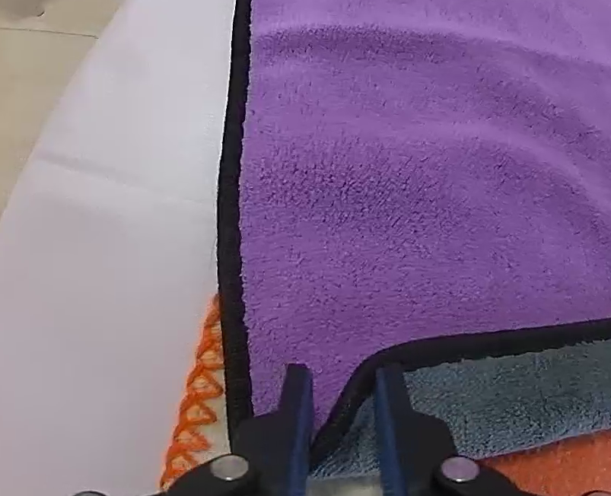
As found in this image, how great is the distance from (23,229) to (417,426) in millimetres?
153

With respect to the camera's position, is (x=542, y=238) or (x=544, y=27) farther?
(x=544, y=27)

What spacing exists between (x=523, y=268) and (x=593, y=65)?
0.121 metres

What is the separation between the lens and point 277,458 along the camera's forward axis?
8.5 centimetres

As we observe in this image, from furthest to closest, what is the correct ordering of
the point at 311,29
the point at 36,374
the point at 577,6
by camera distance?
1. the point at 577,6
2. the point at 311,29
3. the point at 36,374

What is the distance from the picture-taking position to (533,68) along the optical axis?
7.15 inches

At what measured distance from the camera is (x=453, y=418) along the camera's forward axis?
0.135 m

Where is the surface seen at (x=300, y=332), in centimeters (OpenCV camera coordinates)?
(-0.2, 2.6, 14.4)

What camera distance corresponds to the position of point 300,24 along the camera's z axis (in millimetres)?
178

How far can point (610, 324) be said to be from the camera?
14.4 centimetres

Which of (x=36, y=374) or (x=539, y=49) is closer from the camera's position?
(x=36, y=374)

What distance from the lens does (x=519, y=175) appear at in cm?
16.5

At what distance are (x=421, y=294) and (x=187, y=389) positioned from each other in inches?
3.24

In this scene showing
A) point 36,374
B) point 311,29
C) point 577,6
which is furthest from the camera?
point 577,6

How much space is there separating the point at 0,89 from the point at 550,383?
1381 millimetres

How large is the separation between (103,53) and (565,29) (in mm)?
221

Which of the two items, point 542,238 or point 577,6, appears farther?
point 577,6

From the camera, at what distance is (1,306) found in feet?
0.484

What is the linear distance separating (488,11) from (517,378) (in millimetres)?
164

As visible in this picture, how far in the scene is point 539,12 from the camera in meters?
0.193

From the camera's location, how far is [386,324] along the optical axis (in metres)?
0.146

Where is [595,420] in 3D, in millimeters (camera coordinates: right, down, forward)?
(104, 62, 137)

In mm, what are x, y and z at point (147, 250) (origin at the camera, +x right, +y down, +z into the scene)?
(-54, 1, 156)
